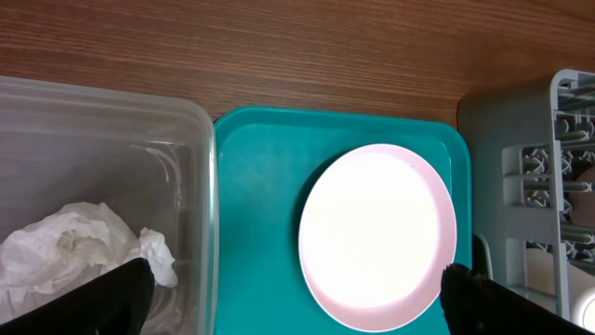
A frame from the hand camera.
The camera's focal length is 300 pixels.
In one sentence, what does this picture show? The picture shows a pale pink plate on a teal tray between a translucent bin and a grey rack, seen from above with dark gripper tips in view.
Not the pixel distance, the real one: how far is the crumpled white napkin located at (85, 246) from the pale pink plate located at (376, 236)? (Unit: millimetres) About 259 mm.
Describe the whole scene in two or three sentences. A teal tray holding a pale pink plate sits on a dark brown wood-grain surface. To its left is a translucent bin with crumpled white tissue-like material inside, and to its right is a grey rack holding some items. Two dark gripper tips reach in from the lower part of the view.
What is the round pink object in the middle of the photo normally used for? It is normally used for serving or holding food.
